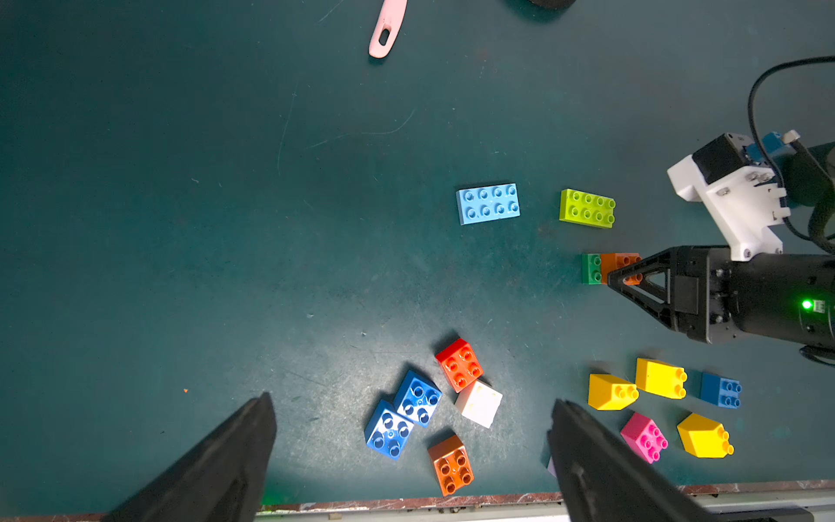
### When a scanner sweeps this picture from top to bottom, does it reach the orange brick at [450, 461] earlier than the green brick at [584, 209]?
no

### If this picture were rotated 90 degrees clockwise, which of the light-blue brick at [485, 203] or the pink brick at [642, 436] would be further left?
the pink brick

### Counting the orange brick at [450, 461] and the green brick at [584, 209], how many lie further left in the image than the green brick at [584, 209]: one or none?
one

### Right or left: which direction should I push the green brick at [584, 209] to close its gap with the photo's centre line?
left

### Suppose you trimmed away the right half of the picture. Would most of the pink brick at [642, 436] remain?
no

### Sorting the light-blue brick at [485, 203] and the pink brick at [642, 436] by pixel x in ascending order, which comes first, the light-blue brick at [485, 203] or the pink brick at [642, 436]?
the light-blue brick

